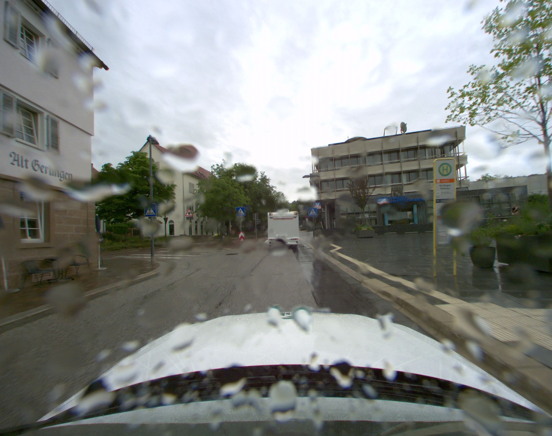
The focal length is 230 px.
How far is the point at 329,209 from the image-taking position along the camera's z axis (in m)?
43.4

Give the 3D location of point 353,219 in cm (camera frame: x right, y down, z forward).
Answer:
(1097, 20, 3194)

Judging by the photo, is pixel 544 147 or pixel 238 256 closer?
pixel 544 147

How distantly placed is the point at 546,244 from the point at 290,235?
12145 millimetres

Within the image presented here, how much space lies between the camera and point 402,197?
2999 centimetres

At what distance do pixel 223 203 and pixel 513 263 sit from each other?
63.6 ft

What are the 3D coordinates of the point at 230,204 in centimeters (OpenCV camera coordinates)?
(-406, -117, 2056)

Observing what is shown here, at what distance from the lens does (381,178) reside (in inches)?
1514

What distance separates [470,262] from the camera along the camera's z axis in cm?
691

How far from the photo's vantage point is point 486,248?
6.22m

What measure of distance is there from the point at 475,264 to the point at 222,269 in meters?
8.23

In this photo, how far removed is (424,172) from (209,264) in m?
38.6

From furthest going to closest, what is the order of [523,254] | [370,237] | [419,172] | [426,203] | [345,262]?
[419,172]
[426,203]
[370,237]
[345,262]
[523,254]

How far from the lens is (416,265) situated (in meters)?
7.26

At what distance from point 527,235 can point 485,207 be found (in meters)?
32.5

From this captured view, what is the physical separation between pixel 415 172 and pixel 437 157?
3526 cm

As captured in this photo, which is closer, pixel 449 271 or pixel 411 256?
pixel 449 271

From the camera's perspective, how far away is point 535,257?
539 cm

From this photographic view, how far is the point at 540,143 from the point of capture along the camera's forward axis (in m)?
5.85

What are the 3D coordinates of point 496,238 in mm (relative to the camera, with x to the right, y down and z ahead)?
(6633, 626, 6585)

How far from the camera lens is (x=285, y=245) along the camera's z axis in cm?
1591

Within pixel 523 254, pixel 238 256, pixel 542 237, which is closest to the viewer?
pixel 542 237
